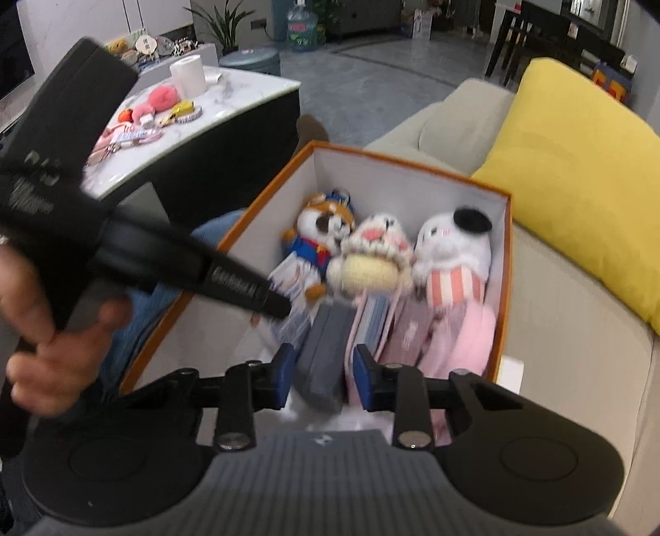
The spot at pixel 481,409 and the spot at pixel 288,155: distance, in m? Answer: about 0.902 m
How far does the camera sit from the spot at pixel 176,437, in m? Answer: about 0.052 m
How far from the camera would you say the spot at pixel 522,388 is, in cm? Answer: about 25.2 cm
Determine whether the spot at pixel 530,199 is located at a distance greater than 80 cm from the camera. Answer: no
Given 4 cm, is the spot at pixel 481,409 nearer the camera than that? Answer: no
